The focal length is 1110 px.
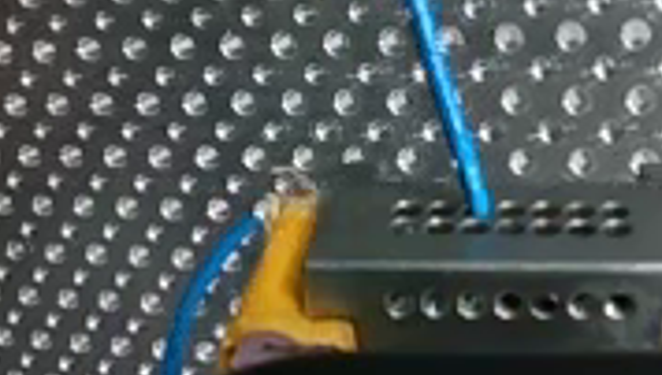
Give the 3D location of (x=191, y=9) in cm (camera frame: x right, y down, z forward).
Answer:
(-4.6, -6.0, 38.5)

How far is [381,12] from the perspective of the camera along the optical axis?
0.353 metres

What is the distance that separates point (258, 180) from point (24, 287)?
0.128m

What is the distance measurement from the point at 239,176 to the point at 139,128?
0.144 feet

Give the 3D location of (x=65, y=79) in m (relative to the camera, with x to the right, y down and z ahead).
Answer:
(-0.094, -0.039, 0.423)

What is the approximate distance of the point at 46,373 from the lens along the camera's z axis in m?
0.488

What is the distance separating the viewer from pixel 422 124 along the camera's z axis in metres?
0.361

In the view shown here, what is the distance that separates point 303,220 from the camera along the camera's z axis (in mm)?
131

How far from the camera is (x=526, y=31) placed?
13.07 inches

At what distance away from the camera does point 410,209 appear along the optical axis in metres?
0.127

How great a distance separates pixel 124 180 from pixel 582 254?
32.9cm

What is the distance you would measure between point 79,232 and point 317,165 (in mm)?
112

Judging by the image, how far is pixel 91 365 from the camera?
474mm

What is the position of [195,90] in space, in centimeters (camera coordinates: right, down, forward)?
(-4.6, -3.4, 39.7)

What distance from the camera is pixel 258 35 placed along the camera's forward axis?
37.7cm

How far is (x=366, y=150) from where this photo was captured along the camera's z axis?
37.5 cm
